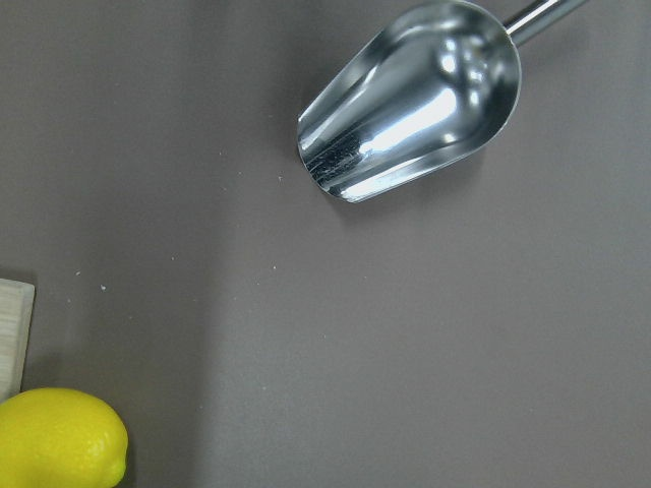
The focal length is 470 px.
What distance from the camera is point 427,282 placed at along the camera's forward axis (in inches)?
13.24

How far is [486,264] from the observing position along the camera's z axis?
13.31 inches

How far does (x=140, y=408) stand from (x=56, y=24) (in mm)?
267

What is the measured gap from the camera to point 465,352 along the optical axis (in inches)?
13.41

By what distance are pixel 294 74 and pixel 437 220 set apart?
14.2 centimetres

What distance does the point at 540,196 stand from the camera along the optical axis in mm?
337

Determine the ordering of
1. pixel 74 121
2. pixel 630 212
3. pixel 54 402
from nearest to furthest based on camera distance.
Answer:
pixel 54 402 → pixel 74 121 → pixel 630 212

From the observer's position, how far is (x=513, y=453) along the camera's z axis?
1.134 ft

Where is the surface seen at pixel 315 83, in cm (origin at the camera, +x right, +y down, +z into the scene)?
(-0.8, -11.0, 32.5)

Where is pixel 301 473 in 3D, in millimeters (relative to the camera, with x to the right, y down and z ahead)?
(-18, 166, 338)

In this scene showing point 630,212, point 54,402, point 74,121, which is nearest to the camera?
point 54,402

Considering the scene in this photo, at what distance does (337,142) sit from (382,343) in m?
0.145

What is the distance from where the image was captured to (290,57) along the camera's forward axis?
0.323 m

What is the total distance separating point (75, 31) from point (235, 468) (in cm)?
32.1

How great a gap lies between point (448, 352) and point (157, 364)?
20.7cm

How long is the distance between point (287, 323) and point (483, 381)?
0.149 m

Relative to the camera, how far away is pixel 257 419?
33.5 cm

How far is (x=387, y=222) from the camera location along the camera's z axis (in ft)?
1.091

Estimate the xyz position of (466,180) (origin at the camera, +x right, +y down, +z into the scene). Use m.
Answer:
(0.099, -0.044, 0.334)

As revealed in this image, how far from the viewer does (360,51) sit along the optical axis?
0.305 m

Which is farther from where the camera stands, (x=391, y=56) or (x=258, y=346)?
(x=258, y=346)

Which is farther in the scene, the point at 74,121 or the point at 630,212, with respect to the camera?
the point at 630,212
